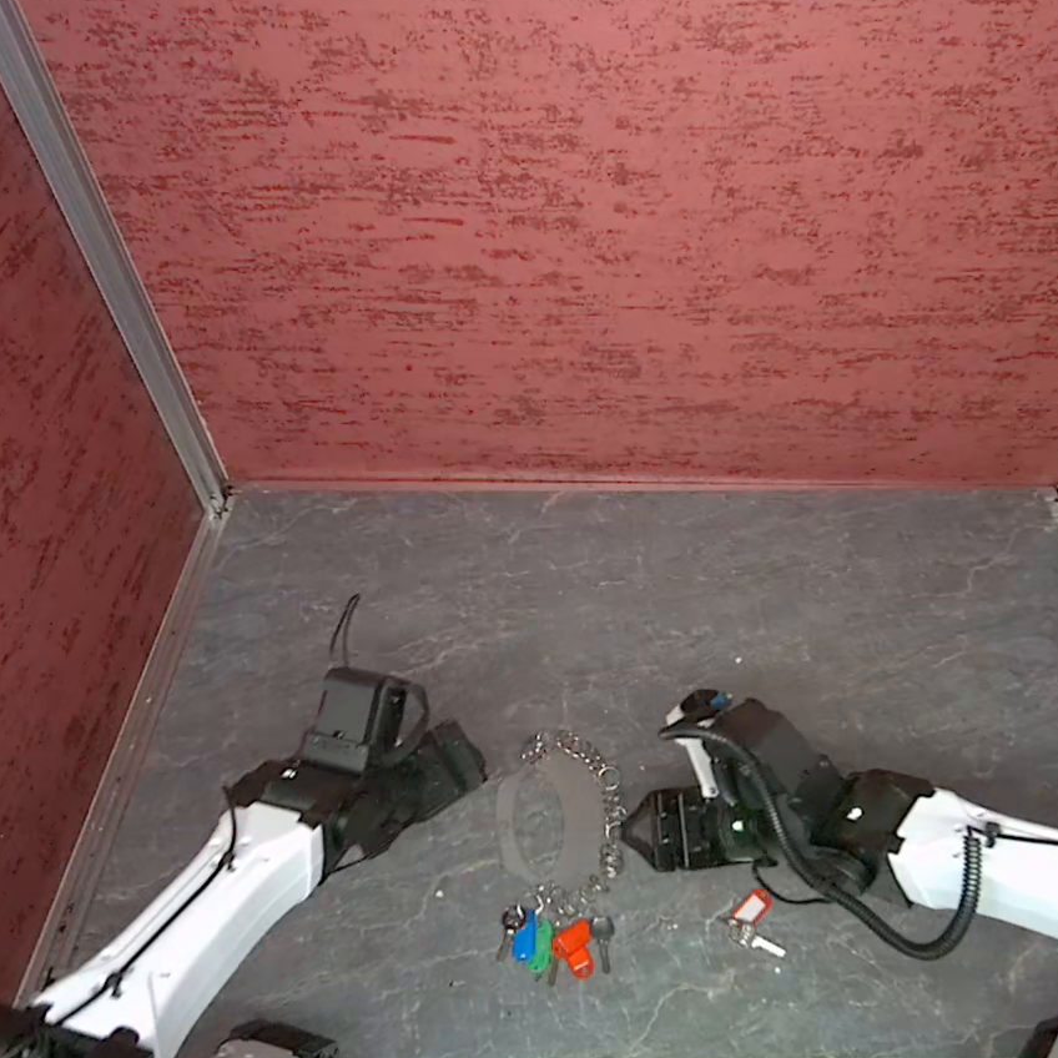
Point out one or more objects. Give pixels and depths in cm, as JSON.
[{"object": "red key tag on holder", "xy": [573, 943], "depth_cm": 85.4}]
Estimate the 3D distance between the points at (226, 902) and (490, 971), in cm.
38.7
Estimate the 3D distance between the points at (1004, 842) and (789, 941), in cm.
36.8
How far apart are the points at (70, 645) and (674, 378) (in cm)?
74.4
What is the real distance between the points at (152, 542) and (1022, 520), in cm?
112.2
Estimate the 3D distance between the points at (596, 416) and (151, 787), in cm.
67.8
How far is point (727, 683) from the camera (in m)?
1.042
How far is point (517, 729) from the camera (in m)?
1.019
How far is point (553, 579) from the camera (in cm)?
115.0
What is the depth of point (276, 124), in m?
0.891
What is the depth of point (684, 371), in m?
1.125
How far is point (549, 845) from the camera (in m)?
0.913
